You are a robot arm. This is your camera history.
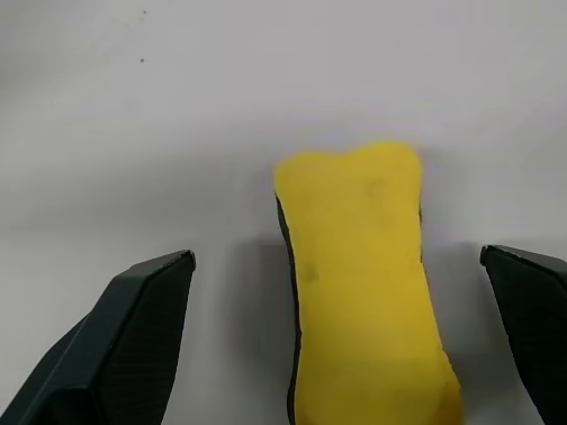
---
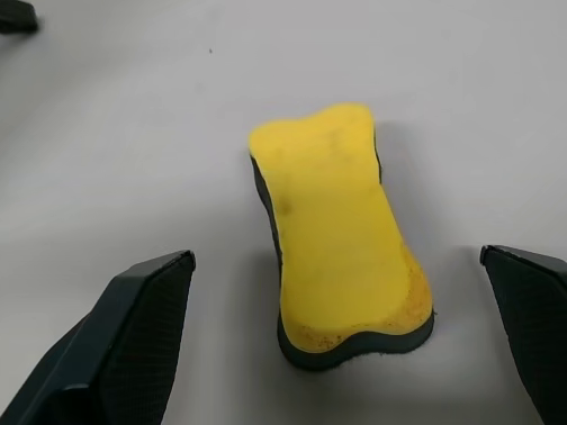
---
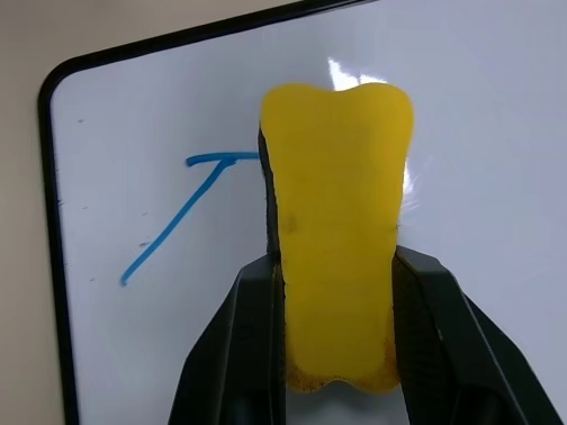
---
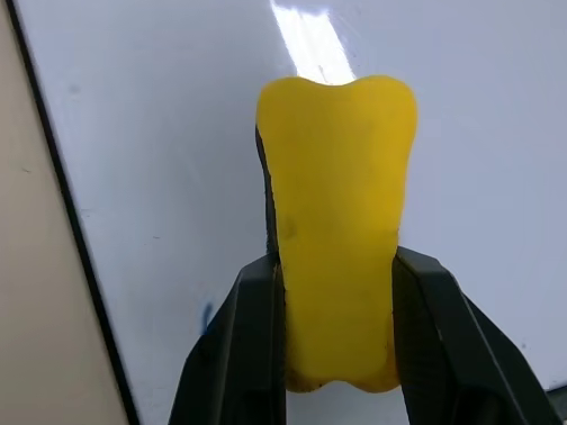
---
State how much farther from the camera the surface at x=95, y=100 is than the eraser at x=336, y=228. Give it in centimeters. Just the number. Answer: 7.1
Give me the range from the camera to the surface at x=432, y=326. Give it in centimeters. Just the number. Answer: 6.9
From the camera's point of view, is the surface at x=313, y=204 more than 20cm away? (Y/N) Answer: N
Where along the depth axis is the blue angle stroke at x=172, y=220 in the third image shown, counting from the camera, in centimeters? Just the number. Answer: 12.1
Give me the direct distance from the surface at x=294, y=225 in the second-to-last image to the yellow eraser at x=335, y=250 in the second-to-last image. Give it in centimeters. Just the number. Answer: 1.0
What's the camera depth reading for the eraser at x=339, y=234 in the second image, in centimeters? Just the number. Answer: 10.6
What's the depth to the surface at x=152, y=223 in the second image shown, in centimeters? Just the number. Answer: 13.9
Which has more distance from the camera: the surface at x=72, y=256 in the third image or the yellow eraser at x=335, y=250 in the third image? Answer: surface at x=72, y=256 in the third image
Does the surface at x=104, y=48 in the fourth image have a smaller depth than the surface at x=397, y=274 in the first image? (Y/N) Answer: N
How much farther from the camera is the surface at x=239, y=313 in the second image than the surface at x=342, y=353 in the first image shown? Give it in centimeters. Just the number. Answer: 2.6
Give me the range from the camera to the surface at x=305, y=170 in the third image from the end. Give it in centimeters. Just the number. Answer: 11.9
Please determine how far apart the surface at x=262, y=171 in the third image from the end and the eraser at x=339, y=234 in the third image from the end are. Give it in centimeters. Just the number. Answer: 2.9
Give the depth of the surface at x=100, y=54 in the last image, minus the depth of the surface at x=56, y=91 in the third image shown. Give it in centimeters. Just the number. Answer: 3.0
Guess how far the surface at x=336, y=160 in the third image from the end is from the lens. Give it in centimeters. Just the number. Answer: 11.9
